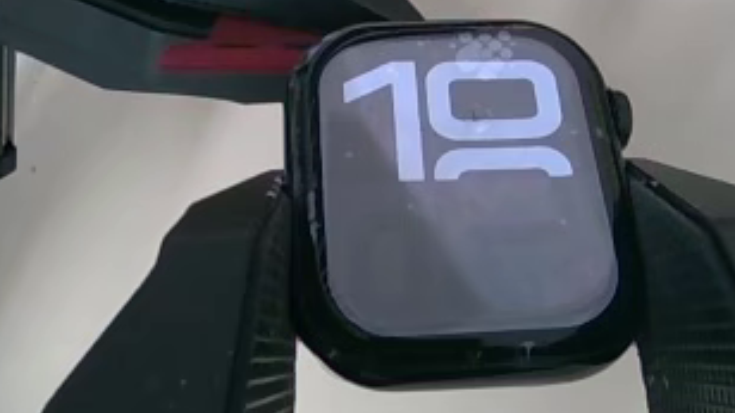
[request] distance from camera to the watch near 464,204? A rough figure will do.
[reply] Somewhere near 4 in.
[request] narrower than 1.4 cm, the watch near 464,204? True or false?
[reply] False
